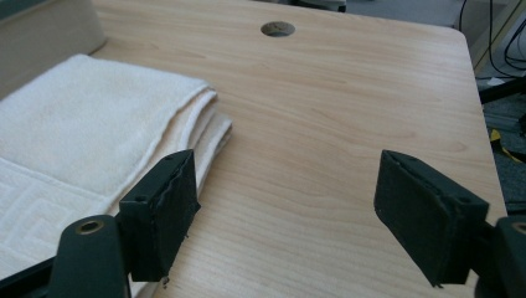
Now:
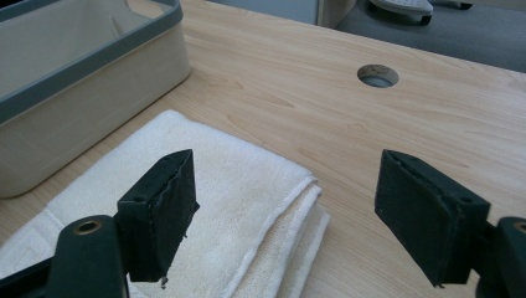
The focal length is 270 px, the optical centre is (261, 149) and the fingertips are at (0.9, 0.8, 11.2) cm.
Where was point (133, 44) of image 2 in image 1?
[33, 1]
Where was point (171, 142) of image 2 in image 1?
[82, 74]
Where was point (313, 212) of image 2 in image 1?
[214, 116]
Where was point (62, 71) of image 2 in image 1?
out of view
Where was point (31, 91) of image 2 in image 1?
out of view
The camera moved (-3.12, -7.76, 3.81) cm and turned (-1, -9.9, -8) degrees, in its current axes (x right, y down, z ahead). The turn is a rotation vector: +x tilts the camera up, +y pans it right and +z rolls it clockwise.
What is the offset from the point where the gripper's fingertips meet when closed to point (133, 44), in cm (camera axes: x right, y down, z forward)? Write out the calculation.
Match in image 1: (33, 1)
Lens distortion: small
Corrected for the turn = (33, 1) rotated by (1, 9.9, 8) degrees = (121, -13)
Parallax in y = -13 - 44 = -57 px
Pixels from centre = -13 - 149 = -162 px
Depth = (focal length × move down - pixels from centre × move ahead) / parallax = (270 × (-7.76) - (-162) × 3.81) / (-57) = (-2095.2 - (-617.22)) / (-57) = -1477.98 / (-57) = 25.9 cm
Right of the camera ≈ -12.5 cm
Down from the camera ≈ -10.3 cm
Offset = (right, down, depth) - fingertips = (-12.5, -10.3, 25.9) - (0.9, 0.8, 11.2) = (-13.4, -11.1, 14.7) cm
Between the fingers? no
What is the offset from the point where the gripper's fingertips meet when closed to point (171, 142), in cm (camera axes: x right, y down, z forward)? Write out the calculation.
Match in image 1: (82, 74)
Lens distortion: small
Corrected for the turn = (82, 74) rotated by (1, 9.9, 8) degrees = (153, 57)
Parallax in y = 57 - 142 = -85 px
Pixels from centre = 57 - 149 = -92 px
Depth = (focal length × move down - pixels from centre × move ahead) / parallax = (270 × (-7.76) - (-92) × 3.81) / (-85) = (-2095.2 - (-350.52)) / (-85) = -1744.68 / (-85) = 20.5 cm
Right of the camera = (x - centre x) × depth / focal length = (171 - 261) × 20.5 / 270 = -6.8 cm
Down from the camera = (y - centre y) × depth / focal length = (142 - 149) × 20.5 / 270 = -0.5 cm
Offset = (right, down, depth) - fingertips = (-6.8, -0.5, 20.5) - (0.9, 0.8, 11.2) = (-7.7, -1.3, 9.3) cm
Between the fingers? no
